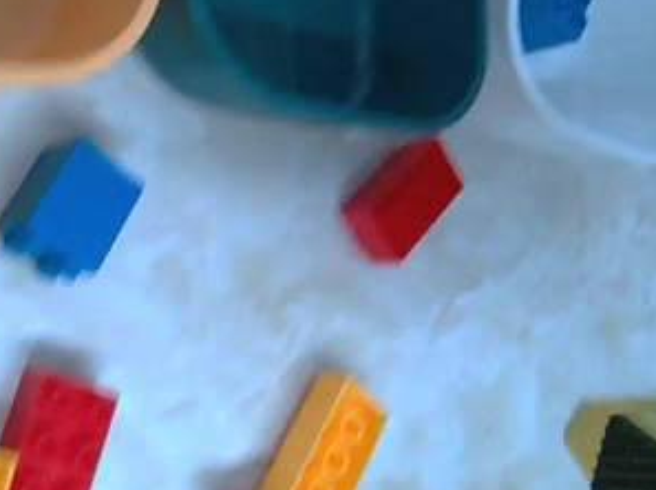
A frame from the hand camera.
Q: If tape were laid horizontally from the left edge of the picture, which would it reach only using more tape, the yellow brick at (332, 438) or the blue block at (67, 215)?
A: the yellow brick
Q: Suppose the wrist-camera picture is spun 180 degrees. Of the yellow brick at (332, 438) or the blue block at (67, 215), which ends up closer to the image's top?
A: the yellow brick
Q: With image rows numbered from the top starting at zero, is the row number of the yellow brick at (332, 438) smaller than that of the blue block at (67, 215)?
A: no
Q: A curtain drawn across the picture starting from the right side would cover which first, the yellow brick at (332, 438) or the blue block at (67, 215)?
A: the yellow brick
